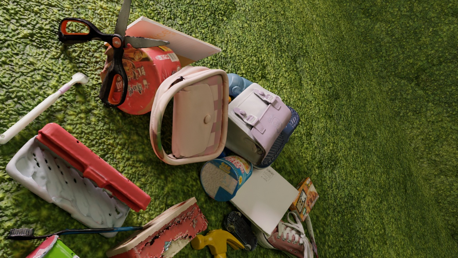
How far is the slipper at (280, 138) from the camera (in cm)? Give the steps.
Edge pixels: (295, 110), (262, 168)
Actual size across the view ≈ 19.1 cm
Size in the image = √((295 − 262)² + (168 − 110)²) = 67 px
Focal length ≈ 330 px
Distance from the camera = focal length × actual size ÷ size in the image = 330 × 19.1 ÷ 67 = 94.1 cm
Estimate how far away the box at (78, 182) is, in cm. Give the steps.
Edge pixels: (25, 143), (124, 220)
Actual size across the view ≈ 19.8 cm
Size in the image = √((124 − 25)² + (220 − 143)²) = 125 px
Distance from the camera = focal length × actual size ÷ size in the image = 330 × 19.8 ÷ 125 = 52.3 cm
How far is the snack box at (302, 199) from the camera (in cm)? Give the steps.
Edge pixels: (310, 178), (290, 210)
Actual size across the view ≈ 11.5 cm
Size in the image = √((310 − 290)² + (210 − 178)²) = 38 px
Distance from the camera = focal length × actual size ÷ size in the image = 330 × 11.5 ÷ 38 = 99.9 cm
